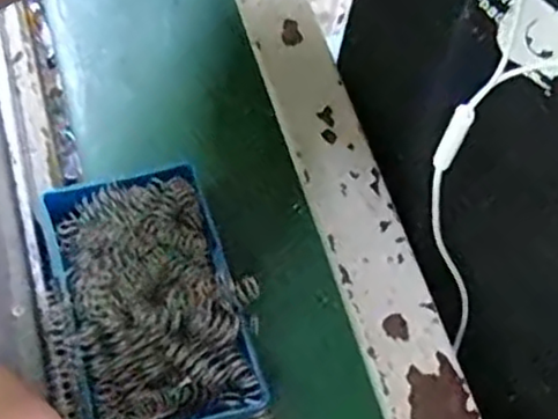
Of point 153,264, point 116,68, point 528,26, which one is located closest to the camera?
point 528,26

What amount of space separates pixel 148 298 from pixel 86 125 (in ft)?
0.403

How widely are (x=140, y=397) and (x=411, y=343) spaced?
0.405ft

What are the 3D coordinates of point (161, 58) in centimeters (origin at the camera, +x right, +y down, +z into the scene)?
(-6.4, -8.2, 41.7)

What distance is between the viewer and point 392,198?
0.378 m

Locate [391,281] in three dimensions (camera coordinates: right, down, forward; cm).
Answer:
(5.2, 3.3, 35.9)

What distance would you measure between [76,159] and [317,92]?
0.128m

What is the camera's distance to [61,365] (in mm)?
297

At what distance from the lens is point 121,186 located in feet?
1.095

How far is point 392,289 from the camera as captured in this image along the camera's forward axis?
357mm

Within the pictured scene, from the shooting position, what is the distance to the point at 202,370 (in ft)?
1.001

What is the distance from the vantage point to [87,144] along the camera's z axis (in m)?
0.391

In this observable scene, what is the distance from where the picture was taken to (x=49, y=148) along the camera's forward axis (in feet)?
1.214

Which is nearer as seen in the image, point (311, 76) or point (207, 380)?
point (207, 380)

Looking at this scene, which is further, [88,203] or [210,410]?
[88,203]

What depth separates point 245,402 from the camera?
0.304 metres

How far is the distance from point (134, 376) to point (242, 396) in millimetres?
43

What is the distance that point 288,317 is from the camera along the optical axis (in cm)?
34.9

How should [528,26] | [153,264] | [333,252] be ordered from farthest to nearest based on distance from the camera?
[333,252]
[153,264]
[528,26]

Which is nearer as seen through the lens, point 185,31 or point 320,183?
point 320,183

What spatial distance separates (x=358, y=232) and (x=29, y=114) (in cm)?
17.2

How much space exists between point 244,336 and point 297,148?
4.40 inches

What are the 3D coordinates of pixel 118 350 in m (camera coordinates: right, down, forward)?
(-0.063, 0.055, 0.300)
